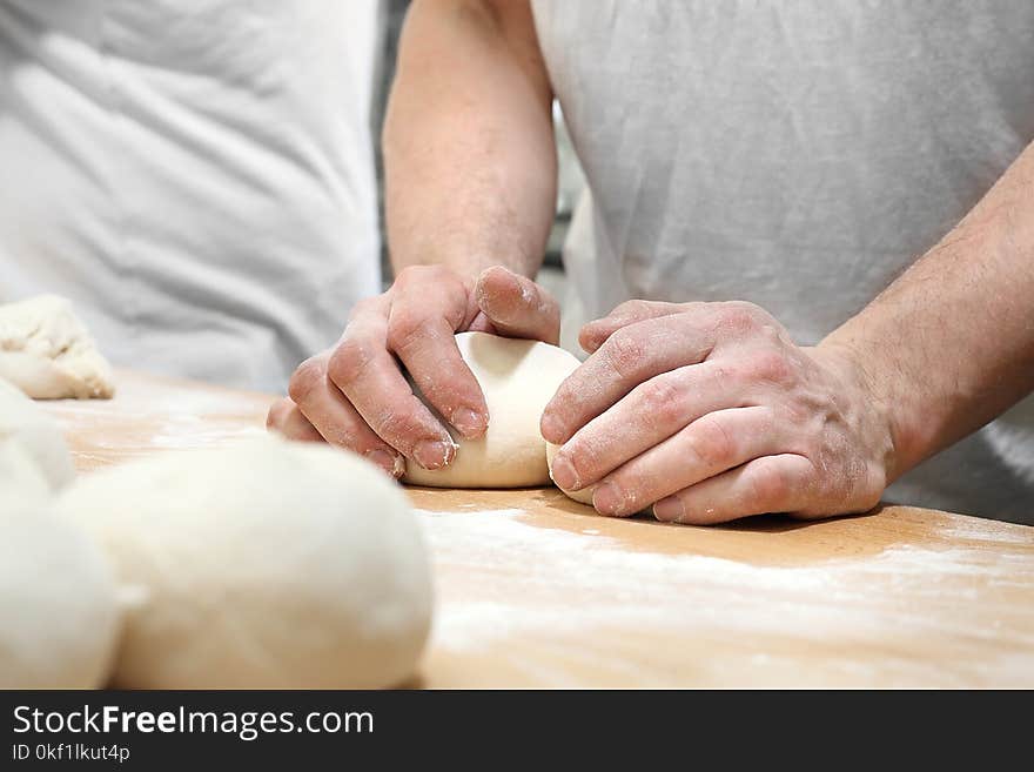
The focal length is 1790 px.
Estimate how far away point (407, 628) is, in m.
0.624
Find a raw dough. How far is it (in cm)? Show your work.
Location: (261, 566)
Edge pixels: (60, 507), (430, 598)
Apparent span = √((430 − 60)² + (598 − 507)²) = 381 px
Physical span ≈ 13.0 cm
Depth = focal length × physical span ÷ apparent span = 1790 × 13.0 ÷ 381 = 61.1 cm
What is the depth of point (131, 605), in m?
0.598
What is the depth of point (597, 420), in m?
0.859
